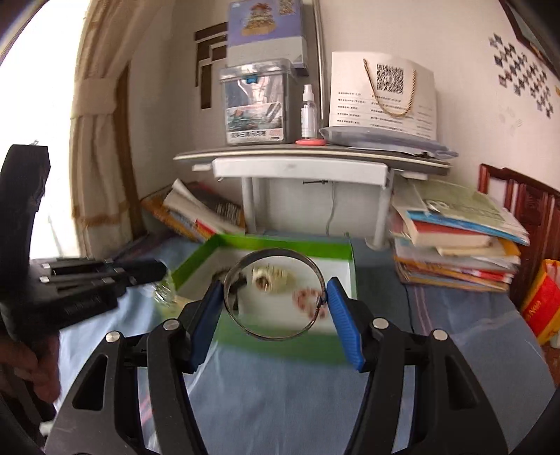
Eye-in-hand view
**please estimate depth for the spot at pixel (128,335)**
25.4 centimetres, roughly.

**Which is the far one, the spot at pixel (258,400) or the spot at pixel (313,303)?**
The spot at pixel (313,303), I'd say.

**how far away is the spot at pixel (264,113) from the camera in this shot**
38.2 centimetres or so.

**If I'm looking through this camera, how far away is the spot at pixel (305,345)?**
It's roughly 24.3 centimetres from the lens.

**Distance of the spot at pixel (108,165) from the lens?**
Roughly 37.7 centimetres.

